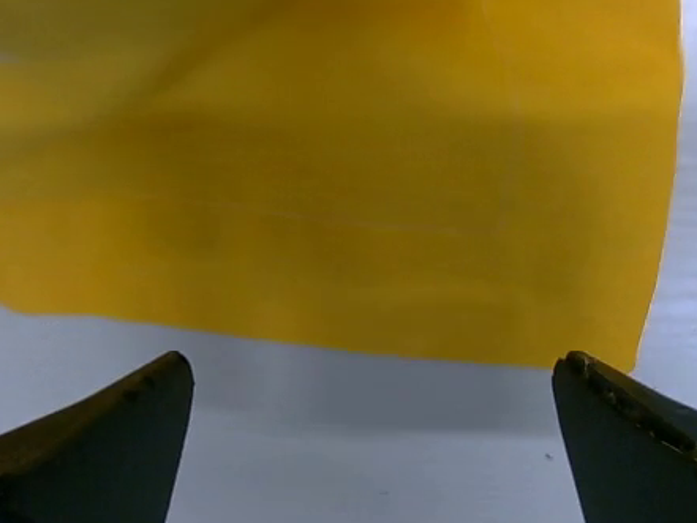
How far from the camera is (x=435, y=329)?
0.18 metres

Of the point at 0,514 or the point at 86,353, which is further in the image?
the point at 86,353

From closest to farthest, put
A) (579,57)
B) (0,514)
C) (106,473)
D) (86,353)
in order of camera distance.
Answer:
(0,514) → (106,473) → (579,57) → (86,353)

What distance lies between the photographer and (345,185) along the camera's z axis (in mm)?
169

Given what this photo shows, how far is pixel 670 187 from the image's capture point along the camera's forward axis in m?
0.15

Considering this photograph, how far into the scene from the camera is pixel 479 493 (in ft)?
0.66

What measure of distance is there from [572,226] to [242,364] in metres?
0.11

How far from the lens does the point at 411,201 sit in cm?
16.7

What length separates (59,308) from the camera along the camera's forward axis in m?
0.20

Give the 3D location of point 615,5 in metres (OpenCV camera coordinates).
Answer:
(0.062, -0.059, 0.140)

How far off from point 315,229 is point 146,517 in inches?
3.36

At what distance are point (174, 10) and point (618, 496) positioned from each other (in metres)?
0.15

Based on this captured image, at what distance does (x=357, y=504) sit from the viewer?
21.3 centimetres

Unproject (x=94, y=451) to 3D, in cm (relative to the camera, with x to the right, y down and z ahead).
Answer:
(-4.0, 3.0, 9.9)

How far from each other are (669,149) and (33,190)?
0.574 ft

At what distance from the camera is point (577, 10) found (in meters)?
0.14

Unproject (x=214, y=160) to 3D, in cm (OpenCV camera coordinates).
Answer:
(-3.6, -2.8, 17.2)

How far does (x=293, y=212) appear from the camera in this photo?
0.17 meters

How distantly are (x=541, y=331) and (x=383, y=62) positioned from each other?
86 mm

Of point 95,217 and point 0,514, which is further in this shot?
point 95,217

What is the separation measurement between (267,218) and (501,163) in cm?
6.6

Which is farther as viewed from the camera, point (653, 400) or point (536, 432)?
point (536, 432)

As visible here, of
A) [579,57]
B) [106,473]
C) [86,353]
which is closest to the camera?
[106,473]
